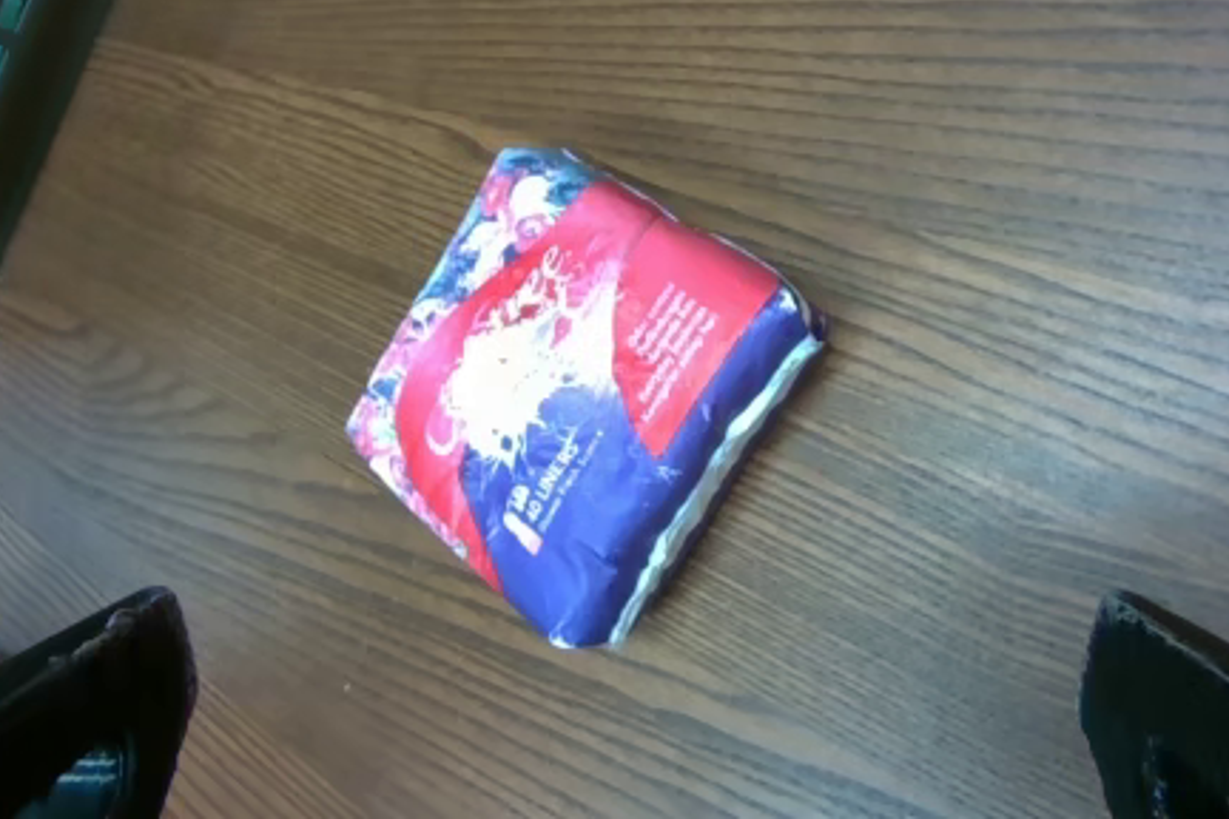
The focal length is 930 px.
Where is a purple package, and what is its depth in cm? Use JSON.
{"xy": [598, 354], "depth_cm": 28.4}
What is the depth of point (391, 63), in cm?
43.4
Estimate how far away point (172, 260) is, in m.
0.49
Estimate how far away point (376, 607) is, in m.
0.39
